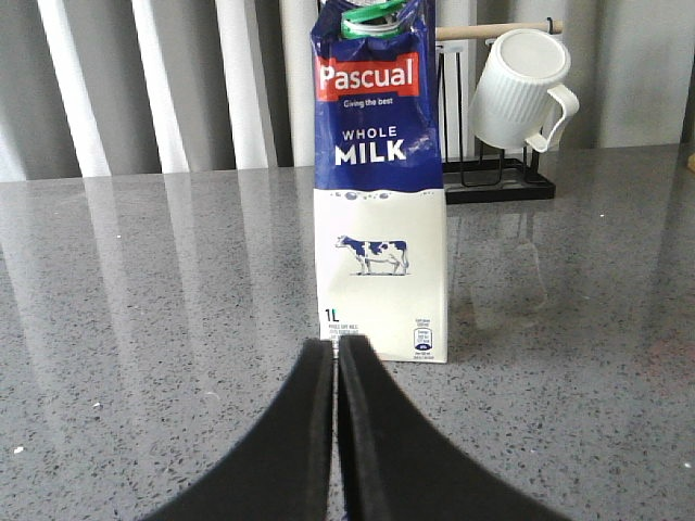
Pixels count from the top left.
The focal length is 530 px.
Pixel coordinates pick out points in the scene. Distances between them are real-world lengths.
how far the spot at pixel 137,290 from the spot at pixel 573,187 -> 47 cm
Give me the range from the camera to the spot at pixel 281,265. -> 45 cm
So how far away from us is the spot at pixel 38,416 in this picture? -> 29 cm
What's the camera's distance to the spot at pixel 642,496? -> 22 cm
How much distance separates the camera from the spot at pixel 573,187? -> 61 cm
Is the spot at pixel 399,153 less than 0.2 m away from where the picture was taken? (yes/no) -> no
